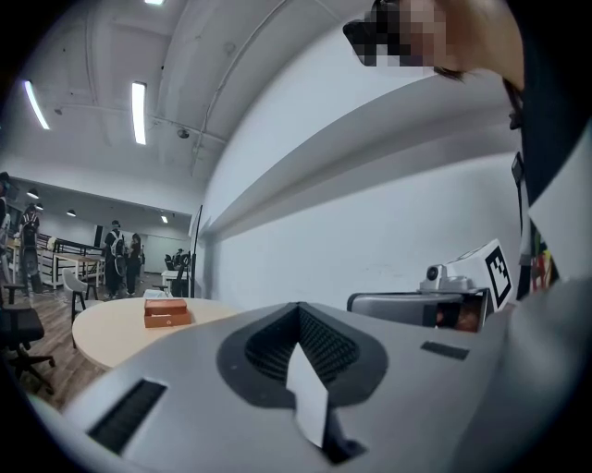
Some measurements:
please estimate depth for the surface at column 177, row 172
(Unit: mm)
roughly 2654 mm
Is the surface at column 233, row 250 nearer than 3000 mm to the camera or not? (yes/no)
yes
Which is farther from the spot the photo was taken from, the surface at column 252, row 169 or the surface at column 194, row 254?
the surface at column 194, row 254
